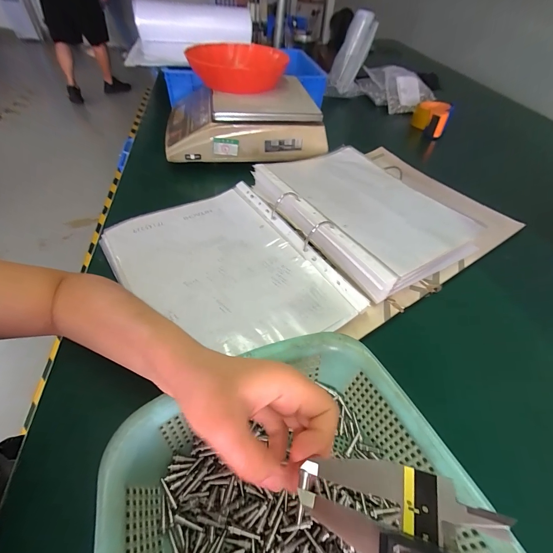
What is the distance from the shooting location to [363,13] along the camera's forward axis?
745mm

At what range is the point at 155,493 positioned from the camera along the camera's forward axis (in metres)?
0.22

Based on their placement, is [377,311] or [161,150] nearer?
[377,311]

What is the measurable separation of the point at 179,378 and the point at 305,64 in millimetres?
856

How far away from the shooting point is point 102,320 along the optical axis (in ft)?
0.79

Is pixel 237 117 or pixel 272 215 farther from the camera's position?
pixel 237 117

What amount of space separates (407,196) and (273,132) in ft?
0.88

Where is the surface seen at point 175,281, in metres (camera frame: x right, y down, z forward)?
(-0.127, 0.006, 0.357)

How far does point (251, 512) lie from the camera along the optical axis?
0.716 ft

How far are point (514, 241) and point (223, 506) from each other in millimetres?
577

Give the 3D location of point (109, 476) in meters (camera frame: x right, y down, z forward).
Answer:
(-0.107, 0.128, 0.183)

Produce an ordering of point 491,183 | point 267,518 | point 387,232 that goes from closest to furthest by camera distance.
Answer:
1. point 267,518
2. point 387,232
3. point 491,183

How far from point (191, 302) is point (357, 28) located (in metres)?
0.90

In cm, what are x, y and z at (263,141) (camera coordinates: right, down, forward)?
(-2.5, -25.5, 54.1)

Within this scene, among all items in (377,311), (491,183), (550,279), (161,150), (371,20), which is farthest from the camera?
(491,183)

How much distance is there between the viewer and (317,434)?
176mm

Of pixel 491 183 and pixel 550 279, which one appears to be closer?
pixel 550 279

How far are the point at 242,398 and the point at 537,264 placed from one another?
558 millimetres

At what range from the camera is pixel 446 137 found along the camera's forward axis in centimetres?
99.9

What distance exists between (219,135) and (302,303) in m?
0.35

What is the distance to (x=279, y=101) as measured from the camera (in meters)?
0.55

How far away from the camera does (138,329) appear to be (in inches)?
8.62

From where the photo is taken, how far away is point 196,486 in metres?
0.23
